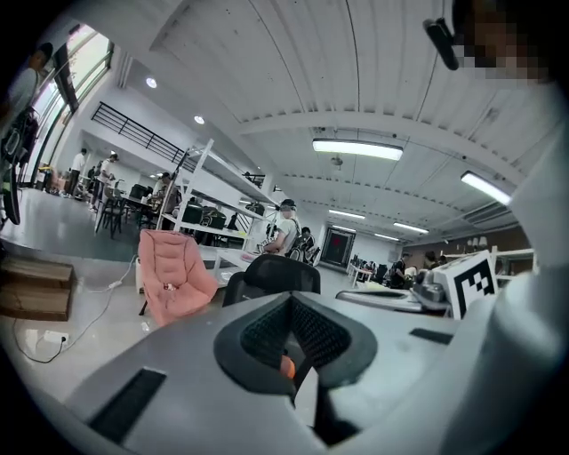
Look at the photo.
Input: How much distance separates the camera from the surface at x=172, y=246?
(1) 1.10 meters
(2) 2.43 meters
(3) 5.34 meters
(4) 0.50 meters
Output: (1) 1.10 meters
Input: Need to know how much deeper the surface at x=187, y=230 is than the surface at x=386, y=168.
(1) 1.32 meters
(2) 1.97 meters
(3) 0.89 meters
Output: (2) 1.97 meters
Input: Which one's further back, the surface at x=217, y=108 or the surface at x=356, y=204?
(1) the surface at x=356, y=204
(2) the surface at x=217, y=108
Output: (1) the surface at x=356, y=204
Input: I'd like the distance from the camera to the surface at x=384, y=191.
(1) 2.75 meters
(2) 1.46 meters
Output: (1) 2.75 meters
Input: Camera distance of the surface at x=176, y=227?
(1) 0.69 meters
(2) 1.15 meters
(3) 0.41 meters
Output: (2) 1.15 meters
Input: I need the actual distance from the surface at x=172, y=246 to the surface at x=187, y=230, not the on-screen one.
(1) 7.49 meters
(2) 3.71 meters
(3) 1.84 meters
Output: (2) 3.71 meters
